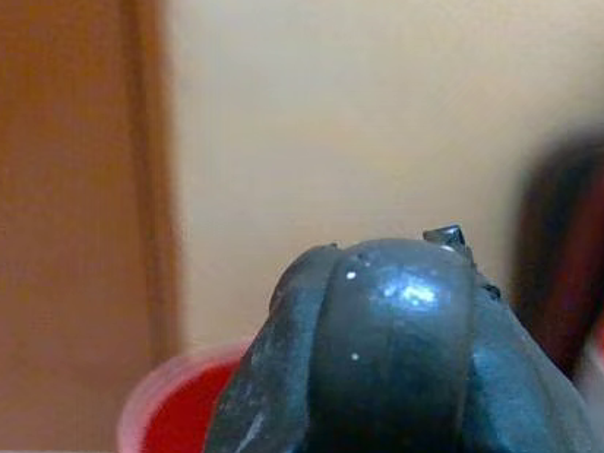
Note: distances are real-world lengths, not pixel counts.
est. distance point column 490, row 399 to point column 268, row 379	2.4 cm
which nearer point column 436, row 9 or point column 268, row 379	Point column 268, row 379
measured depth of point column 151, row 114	68.5 cm
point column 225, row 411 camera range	6.9 cm
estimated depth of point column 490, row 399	6.0 cm
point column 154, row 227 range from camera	76.4 cm
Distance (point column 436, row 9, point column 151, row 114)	33.5 cm
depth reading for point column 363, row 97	65.8 cm
